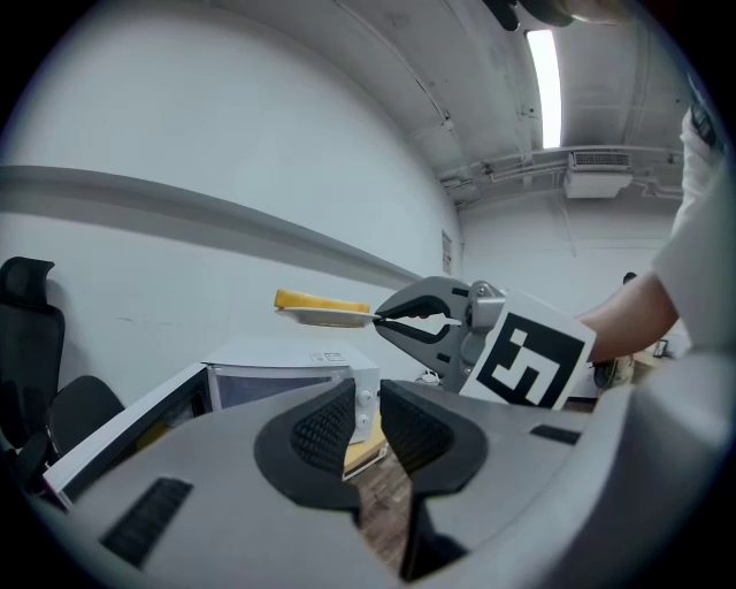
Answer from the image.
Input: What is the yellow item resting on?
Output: A thin white plate
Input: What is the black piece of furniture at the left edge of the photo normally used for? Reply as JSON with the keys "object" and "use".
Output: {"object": "office chair", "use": "sitting on, usually at a desk"}
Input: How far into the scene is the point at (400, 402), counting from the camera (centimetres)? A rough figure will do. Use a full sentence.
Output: The point at (400, 402) lies at roughly 8 cm from the camera.
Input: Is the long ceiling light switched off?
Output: No, the long ceiling light is glowing brightly.
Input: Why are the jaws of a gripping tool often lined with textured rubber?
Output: Textured rubber adds friction, so held objects are less likely to slip.
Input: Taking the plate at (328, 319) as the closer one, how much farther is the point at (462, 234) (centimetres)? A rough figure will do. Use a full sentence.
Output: The distance from the camera to the point at (462, 234) exceeds that to the plate at (328, 319) by 263 cm.
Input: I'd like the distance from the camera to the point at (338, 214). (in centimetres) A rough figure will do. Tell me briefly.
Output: The scene depth at the point at (338, 214) is 95 cm.
